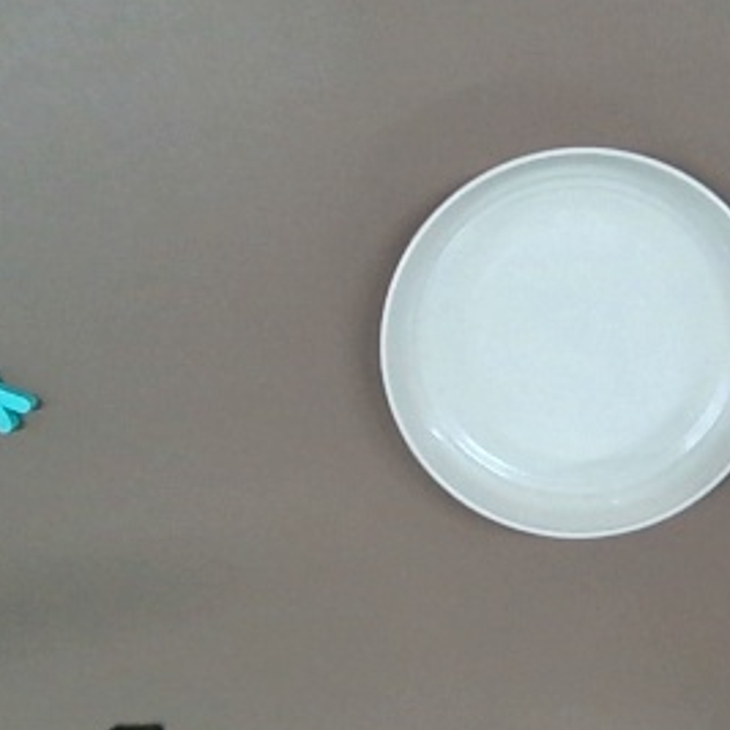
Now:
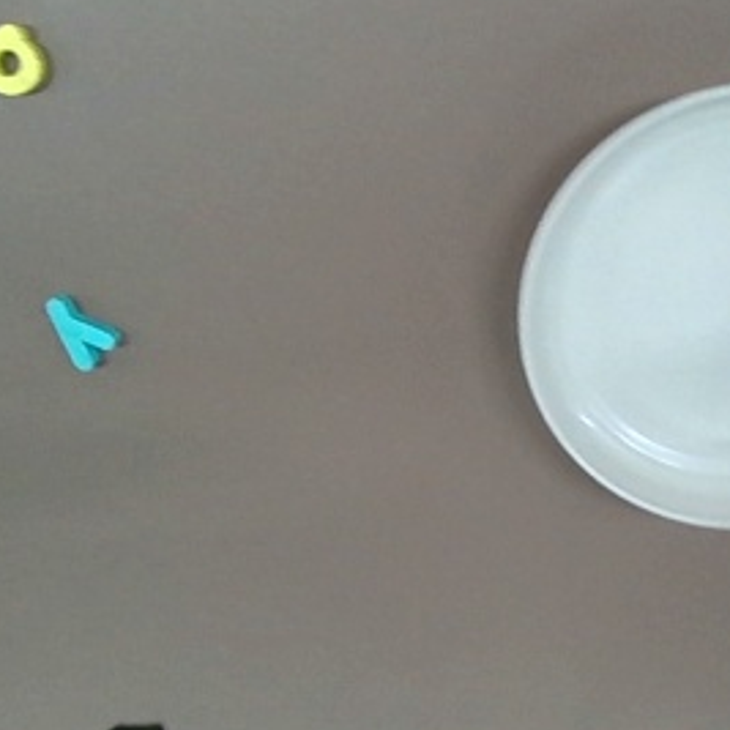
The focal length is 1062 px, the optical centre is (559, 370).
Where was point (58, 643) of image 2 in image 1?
out of view
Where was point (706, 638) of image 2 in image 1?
[580, 648]
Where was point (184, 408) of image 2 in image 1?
[96, 463]
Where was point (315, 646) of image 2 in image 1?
[226, 679]
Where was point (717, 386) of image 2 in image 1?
[563, 413]
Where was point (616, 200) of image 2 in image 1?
[458, 255]
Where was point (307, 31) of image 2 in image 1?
[186, 128]
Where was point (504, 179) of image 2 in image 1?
[363, 243]
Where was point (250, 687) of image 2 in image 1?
[167, 723]
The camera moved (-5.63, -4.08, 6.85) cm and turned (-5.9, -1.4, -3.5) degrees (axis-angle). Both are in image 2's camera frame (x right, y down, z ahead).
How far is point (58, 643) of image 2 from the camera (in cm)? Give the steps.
Match in image 1: out of view, so can't triangulate
Estimated depth ~ 53.9 cm
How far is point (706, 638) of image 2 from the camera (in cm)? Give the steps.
Match in image 1: (580, 648)
Lens distortion: small
Without the rotation = (580, 648) rotated by (5.9, 1.4, 3.5) degrees = (592, 536)
Shift in x = 592 - 706 = -114 px
Pixels from centre = 592 - 559 = 33 px
Depth = (focal length * move right - pixels from centre * move ahead) / shift = (1062 * (-5.63) - 33 * 6.85) / (-114) = (-5979.06 - 226.05) / (-114) = -6205.11 / (-114) = 54.4 cm
